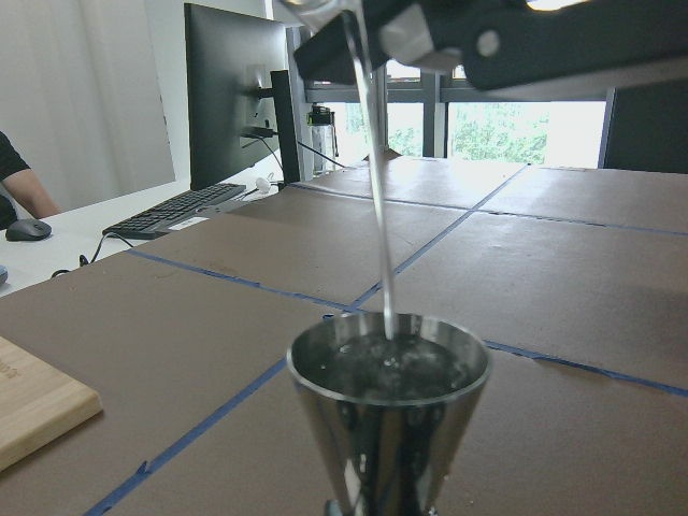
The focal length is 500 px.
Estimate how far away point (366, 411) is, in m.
0.138
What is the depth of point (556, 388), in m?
0.400
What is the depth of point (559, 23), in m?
0.087
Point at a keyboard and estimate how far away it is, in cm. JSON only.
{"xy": [146, 225], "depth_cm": 114.5}
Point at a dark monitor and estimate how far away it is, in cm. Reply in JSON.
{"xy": [234, 51], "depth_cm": 98.7}
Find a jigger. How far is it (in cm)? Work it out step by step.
Pixel: (388, 450)
Opposite edges: (306, 414), (471, 414)
Size in the image = 471 − 306 = 165 px
Real size ≈ 4.9 cm
Distance from the camera = focal length × real size ÷ size in the image = 500 × 4.9 ÷ 165 = 14.8 cm
